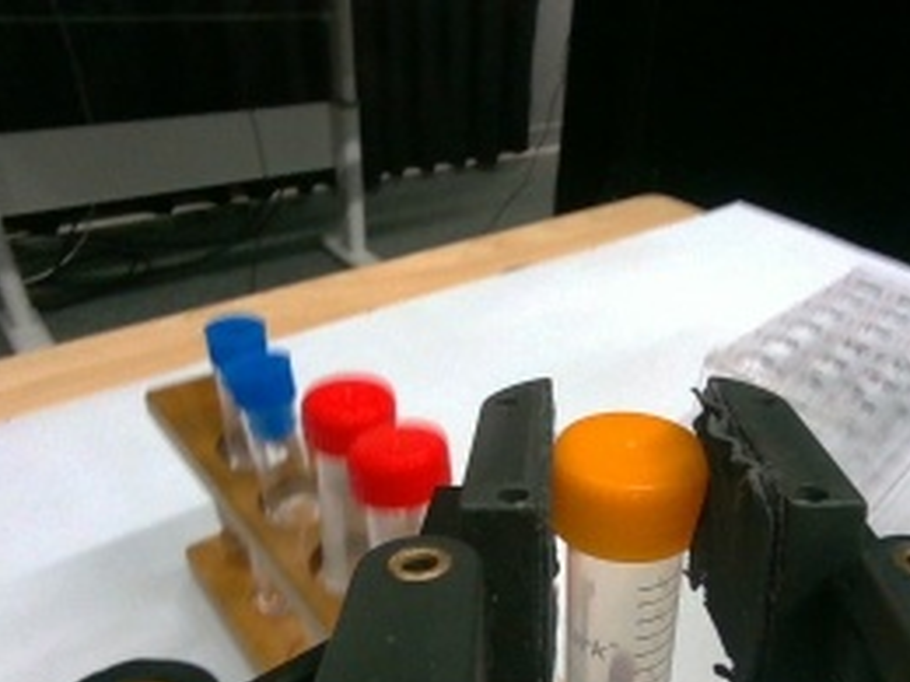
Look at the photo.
Question: If the orange-capped tube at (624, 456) were knocked directly away from the cap at (400, 452), would it slide toward the right or left edge of the picture?
Answer: right

Question: Does the cap at (400, 452) miss out on being the more distant of it and the orange-capped tube from the lens?
Answer: no

Question: With only the camera's flash as light, would the orange-capped tube receive more flash light than the cap at (400, 452)?
Answer: yes

Question: Would sliding the orange-capped tube leftward in the image start closing the horizontal gap to the cap at (400, 452)?
Answer: yes

